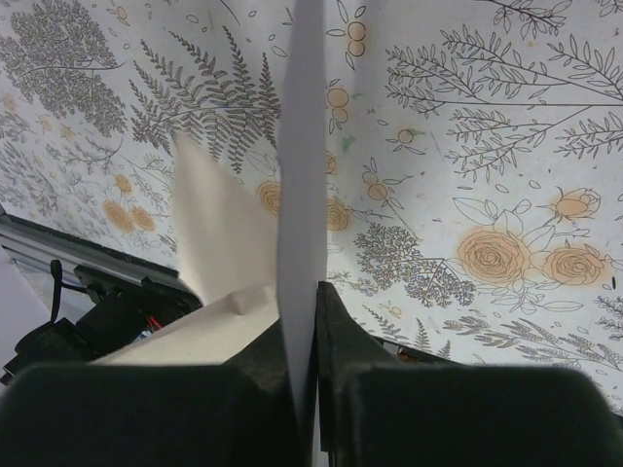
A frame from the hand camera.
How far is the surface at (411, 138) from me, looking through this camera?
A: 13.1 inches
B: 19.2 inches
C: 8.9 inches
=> C
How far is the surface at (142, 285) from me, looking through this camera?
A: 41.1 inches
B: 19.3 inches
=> B
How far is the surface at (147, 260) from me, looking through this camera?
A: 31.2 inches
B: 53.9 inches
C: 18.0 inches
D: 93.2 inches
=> C
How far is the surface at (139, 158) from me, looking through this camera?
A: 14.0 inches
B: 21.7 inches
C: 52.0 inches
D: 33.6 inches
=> A
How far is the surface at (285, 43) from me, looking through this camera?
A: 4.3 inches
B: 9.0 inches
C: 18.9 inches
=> B
